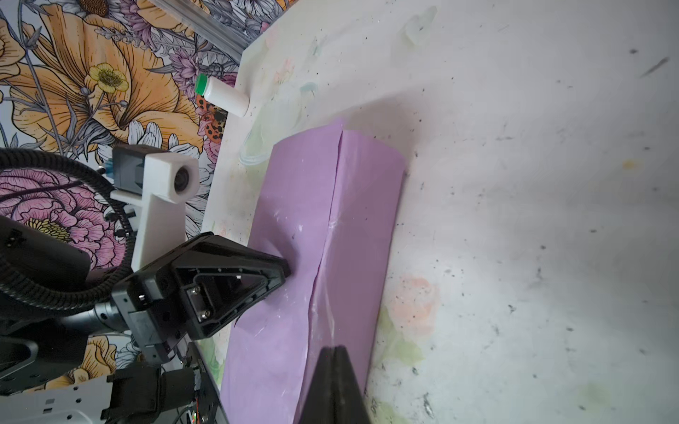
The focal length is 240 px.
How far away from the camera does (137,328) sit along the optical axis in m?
0.166

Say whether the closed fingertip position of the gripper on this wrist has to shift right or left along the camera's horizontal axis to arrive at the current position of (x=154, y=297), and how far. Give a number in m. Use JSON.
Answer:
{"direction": "left", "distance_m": 0.125}

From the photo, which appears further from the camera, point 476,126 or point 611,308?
point 476,126

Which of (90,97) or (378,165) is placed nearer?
(378,165)

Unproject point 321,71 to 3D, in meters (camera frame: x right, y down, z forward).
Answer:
(-0.019, -0.219, 0.362)

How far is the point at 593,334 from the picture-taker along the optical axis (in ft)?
0.412

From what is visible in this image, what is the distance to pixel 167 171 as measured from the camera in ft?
0.541

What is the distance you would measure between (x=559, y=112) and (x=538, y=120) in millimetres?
10

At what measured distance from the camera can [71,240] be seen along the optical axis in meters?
0.557

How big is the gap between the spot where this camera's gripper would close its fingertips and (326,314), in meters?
0.082

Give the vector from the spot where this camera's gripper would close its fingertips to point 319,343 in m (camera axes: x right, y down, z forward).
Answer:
(-0.009, 0.030, 0.078)

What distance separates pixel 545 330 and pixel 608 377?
0.094ft

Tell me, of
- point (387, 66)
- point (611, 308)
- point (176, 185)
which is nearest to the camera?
point (611, 308)

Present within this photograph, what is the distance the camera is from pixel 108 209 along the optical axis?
1.933 ft

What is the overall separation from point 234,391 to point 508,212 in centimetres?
27.8

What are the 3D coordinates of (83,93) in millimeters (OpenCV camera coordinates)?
(-560, -278, 532)

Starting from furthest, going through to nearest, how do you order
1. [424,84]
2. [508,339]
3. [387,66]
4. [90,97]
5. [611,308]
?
[90,97], [387,66], [424,84], [508,339], [611,308]

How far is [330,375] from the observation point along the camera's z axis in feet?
0.246

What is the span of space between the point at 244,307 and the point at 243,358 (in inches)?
2.77

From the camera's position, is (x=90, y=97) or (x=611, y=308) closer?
(x=611, y=308)

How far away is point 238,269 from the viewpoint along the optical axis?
187 mm

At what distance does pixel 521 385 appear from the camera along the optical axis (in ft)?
0.467

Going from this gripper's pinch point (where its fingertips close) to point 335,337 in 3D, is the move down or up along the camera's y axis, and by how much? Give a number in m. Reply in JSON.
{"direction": "down", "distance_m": 0.030}

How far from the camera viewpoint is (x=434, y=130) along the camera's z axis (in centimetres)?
21.0

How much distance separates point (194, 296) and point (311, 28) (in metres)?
0.437

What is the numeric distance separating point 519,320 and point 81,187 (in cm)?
82.5

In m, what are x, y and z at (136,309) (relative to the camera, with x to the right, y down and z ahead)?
(-0.134, 0.054, 0.162)
